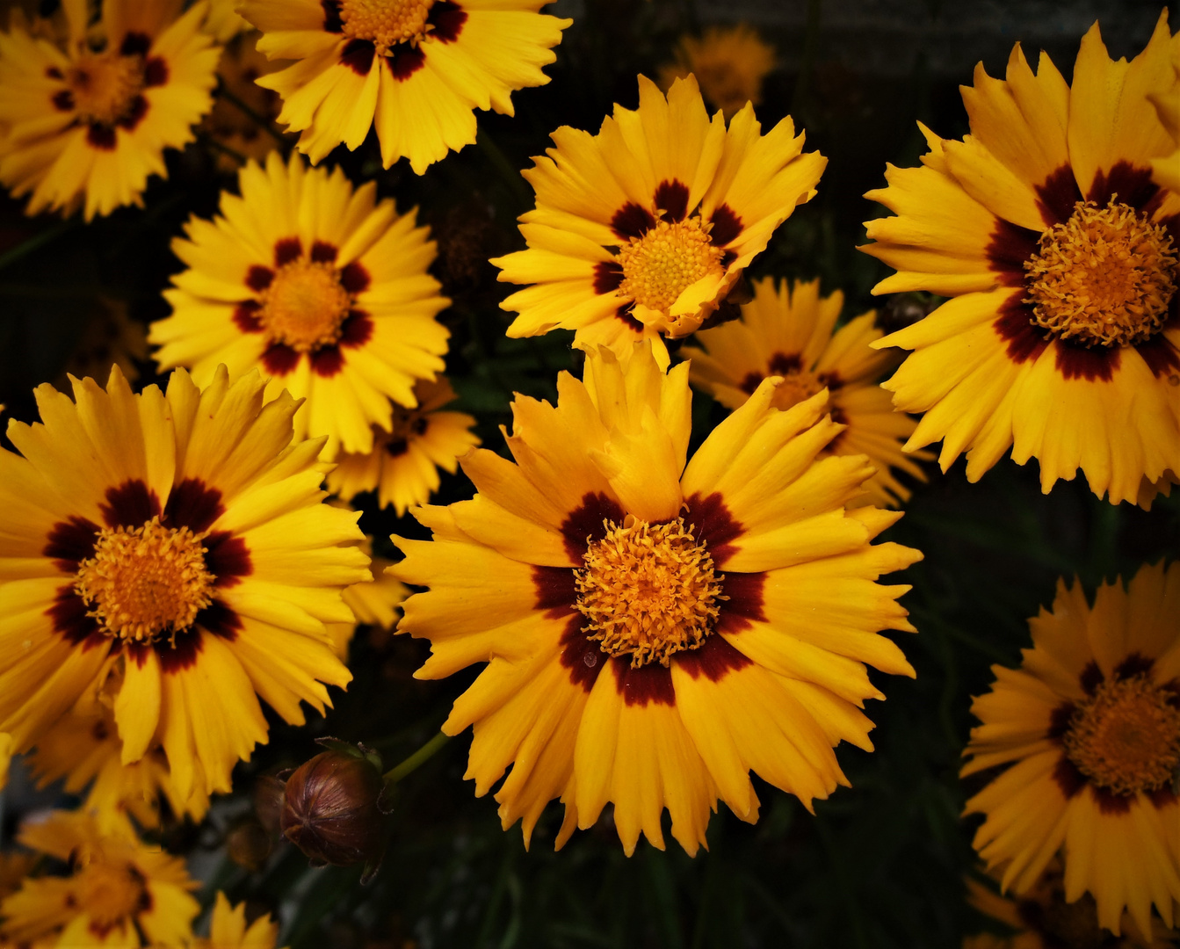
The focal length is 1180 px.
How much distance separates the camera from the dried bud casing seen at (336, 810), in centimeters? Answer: 11 centimeters
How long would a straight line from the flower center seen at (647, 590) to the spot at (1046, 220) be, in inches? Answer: 2 inches
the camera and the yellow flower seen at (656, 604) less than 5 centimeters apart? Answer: no
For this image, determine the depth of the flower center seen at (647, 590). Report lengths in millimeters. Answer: 109 millimeters
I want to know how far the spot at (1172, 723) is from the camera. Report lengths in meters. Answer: 0.13 meters
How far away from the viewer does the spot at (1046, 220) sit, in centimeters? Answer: 11 centimeters
